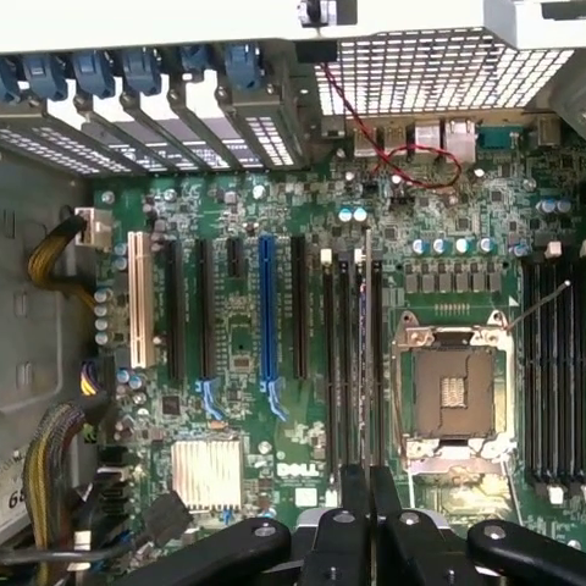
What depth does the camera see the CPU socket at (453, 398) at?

Its depth is about 30.4 centimeters.

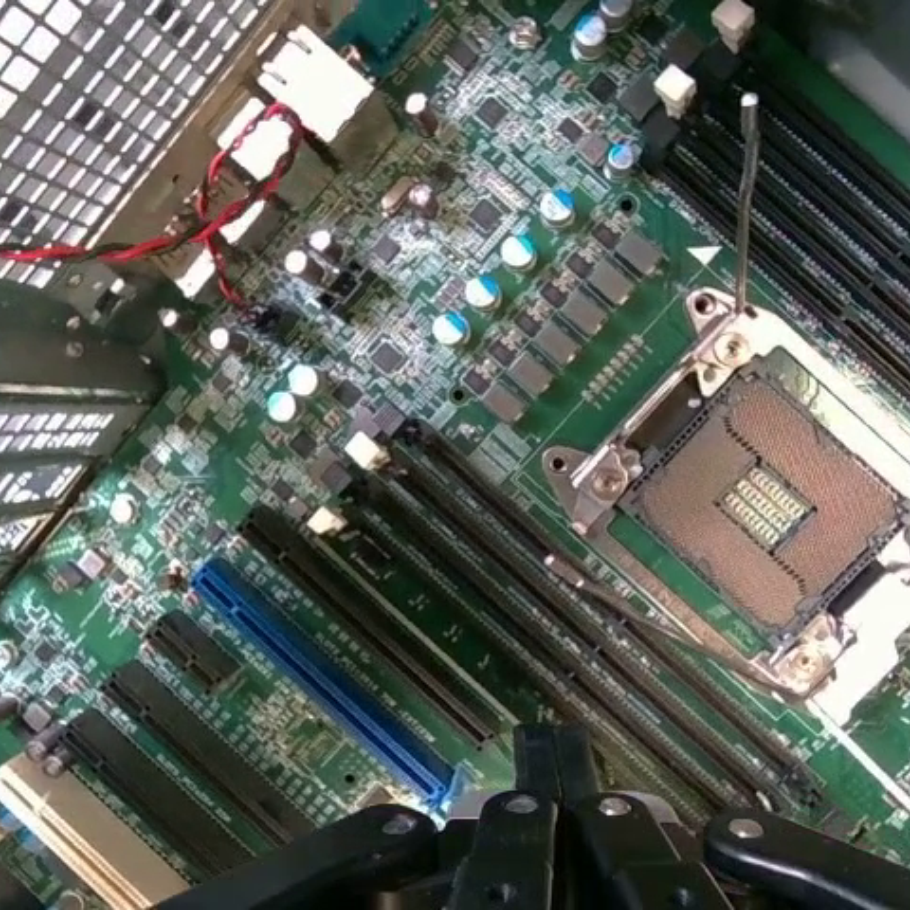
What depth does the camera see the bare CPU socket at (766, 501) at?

Its depth is about 19.6 centimeters.

